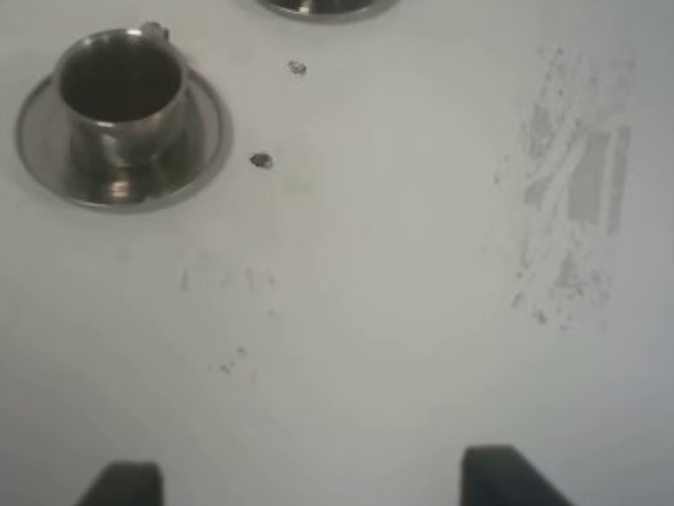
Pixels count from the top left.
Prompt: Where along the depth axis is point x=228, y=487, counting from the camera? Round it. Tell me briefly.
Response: Point x=228, y=487 sits 38 cm from the camera.

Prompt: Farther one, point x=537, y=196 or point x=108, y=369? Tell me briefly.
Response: From the camera's viewpoint, the farther of point x=537, y=196 and point x=108, y=369 is point x=537, y=196.

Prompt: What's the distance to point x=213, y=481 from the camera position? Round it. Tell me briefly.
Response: In camera coordinates, point x=213, y=481 has a depth of 38 cm.

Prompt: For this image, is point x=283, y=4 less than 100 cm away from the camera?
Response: Yes

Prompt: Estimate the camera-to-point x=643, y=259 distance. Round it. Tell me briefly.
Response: The z-distance from the camera to point x=643, y=259 is 46 cm.

